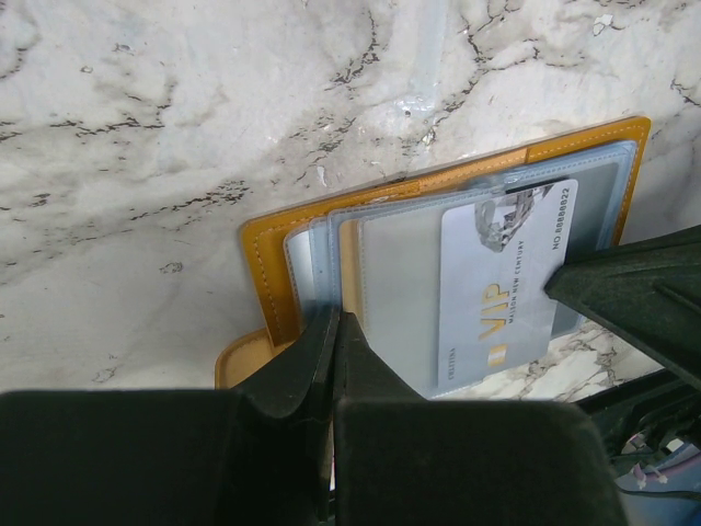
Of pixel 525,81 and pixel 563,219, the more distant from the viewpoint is pixel 563,219.
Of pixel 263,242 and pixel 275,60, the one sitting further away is pixel 263,242.
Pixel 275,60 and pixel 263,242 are 5 centimeters apart.
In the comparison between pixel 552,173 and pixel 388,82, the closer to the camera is pixel 388,82.
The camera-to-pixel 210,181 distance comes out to 12 centimeters.
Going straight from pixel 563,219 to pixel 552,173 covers 2 centimeters.
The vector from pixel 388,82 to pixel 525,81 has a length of 5 centimeters.
